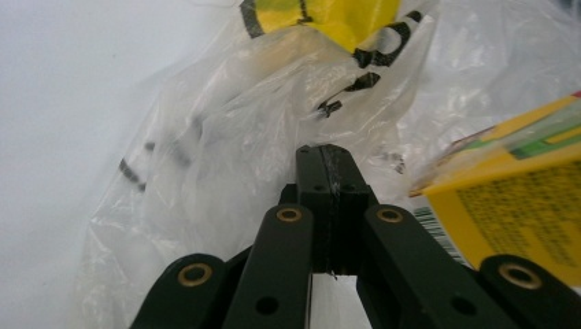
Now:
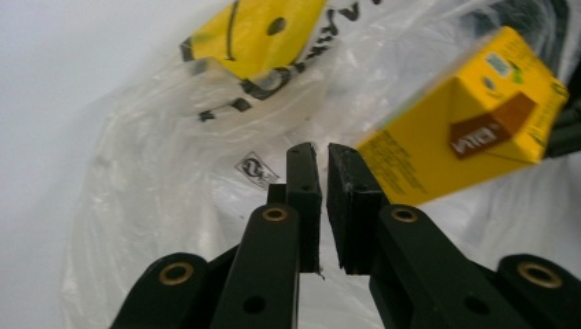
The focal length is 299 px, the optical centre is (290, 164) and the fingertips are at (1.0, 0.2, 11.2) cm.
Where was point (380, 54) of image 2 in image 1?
[477, 30]
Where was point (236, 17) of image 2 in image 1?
out of view
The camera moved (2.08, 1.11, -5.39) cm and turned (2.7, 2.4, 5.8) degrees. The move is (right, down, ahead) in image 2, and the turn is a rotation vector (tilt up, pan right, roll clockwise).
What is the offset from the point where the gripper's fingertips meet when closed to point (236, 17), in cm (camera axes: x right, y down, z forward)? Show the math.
In image 1: out of view, so can't triangulate
Estimated depth: about 15.8 cm
Right of the camera = (x - centre x) * depth / focal length = (236 - 290) * 15.8 / 299 = -2.9 cm
Down from the camera = (y - centre y) * depth / focal length = (17 - 164) * 15.8 / 299 = -7.8 cm
From the fingertips = (right, down, depth) - fingertips = (-2.9, -7.8, 15.8) - (1.0, 0.2, 11.2) = (-3.9, -8.0, 4.6) cm
Is that point where the fingertips would close? no
